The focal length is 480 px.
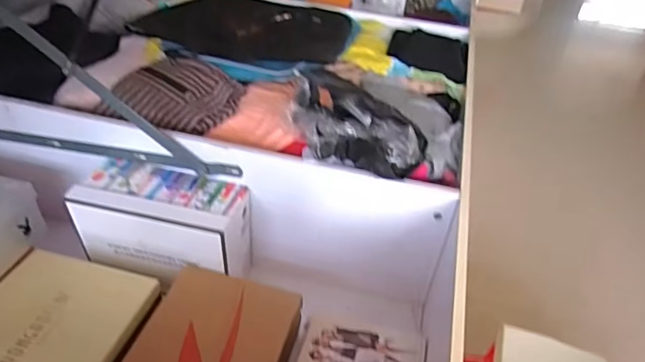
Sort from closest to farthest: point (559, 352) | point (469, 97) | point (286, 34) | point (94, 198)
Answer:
point (559, 352), point (94, 198), point (469, 97), point (286, 34)

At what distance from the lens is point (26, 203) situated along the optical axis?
2.768 ft

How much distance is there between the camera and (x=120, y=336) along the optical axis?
2.463ft

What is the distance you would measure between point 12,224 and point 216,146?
0.365 m

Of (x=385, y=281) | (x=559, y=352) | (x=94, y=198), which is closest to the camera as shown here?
(x=559, y=352)

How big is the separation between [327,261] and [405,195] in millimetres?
259

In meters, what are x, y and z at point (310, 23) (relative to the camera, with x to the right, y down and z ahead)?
(-0.031, -0.436, 1.369)

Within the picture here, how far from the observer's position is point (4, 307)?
30.41 inches

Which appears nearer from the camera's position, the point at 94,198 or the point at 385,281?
the point at 94,198

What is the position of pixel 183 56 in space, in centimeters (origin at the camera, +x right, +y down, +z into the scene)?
(-32.5, -29.1, 115.2)

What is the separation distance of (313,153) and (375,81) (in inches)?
15.64

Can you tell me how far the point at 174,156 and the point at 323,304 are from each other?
0.440 metres

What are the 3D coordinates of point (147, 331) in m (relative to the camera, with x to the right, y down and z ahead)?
(-0.277, 0.238, 0.749)

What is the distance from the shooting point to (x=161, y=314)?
776 mm

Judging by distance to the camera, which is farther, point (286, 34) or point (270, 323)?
point (286, 34)

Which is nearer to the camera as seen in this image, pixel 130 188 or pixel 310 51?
pixel 130 188

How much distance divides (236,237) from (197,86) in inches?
14.26

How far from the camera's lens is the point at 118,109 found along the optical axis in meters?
0.888

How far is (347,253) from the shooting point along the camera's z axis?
988mm

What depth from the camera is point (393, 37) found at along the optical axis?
1.379 metres

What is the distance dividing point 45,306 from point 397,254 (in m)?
0.634

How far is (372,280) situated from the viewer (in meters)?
0.994

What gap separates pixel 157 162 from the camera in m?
0.921
